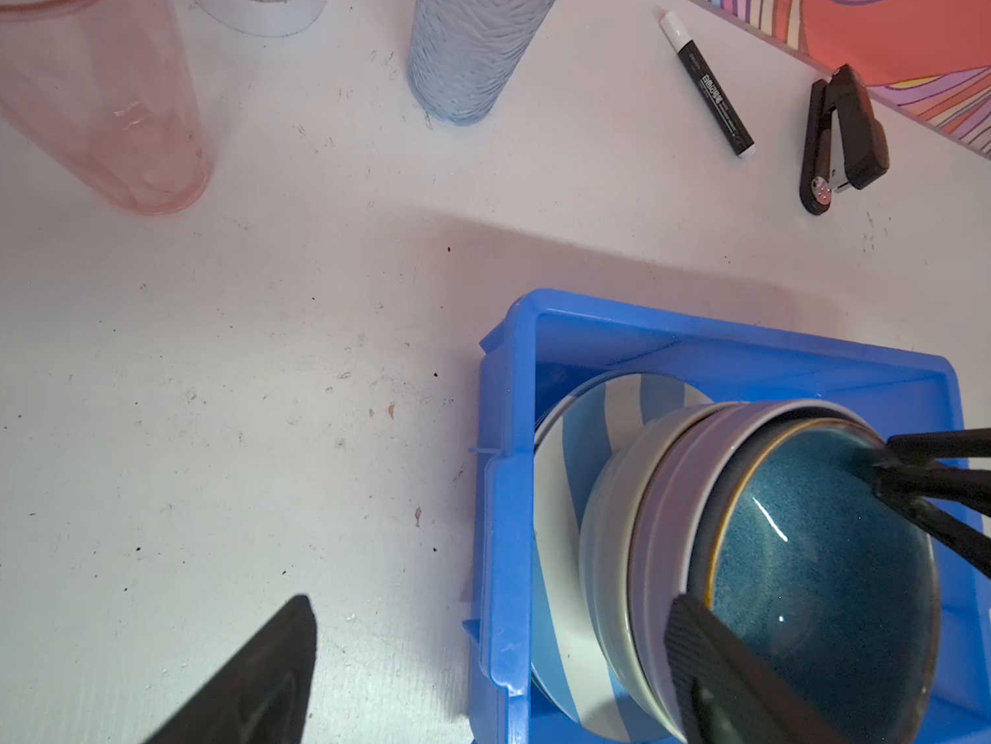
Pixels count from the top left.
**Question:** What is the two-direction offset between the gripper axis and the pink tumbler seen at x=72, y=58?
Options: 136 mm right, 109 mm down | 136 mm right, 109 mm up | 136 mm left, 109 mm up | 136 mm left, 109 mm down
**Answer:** 136 mm left, 109 mm up

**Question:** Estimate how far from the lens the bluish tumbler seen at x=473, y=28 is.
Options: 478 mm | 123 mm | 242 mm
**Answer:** 242 mm

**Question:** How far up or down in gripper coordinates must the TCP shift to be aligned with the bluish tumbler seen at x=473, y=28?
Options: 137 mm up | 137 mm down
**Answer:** 137 mm up

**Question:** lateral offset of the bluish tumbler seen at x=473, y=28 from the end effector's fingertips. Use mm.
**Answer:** 7 mm left.

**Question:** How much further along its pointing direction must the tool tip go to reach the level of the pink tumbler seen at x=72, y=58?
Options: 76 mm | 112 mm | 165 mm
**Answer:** 112 mm

